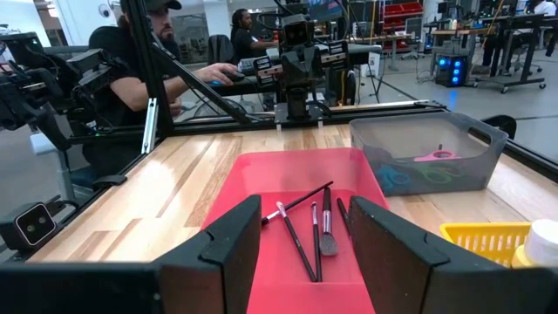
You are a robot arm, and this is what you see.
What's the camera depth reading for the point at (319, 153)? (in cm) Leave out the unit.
43
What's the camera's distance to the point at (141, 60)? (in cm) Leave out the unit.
69
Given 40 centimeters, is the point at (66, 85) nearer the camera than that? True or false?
False
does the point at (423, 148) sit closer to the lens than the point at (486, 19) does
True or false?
True
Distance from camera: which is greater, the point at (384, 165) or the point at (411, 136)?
point at (411, 136)
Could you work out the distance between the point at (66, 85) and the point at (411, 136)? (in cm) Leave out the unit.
81
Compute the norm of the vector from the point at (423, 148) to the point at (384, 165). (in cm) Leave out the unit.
17
